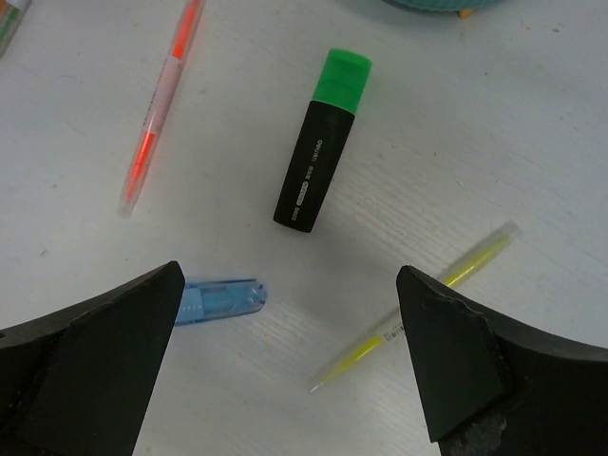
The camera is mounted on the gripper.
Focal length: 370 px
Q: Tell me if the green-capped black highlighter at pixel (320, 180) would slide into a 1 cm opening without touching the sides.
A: no
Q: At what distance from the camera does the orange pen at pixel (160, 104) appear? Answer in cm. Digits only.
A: 22.9
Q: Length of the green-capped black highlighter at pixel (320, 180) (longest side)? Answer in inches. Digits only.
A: 4.1
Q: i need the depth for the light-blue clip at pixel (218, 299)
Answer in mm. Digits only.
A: 220
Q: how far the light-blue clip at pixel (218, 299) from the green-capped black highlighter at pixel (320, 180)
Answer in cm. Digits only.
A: 9.2
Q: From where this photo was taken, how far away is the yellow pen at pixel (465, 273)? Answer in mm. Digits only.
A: 218
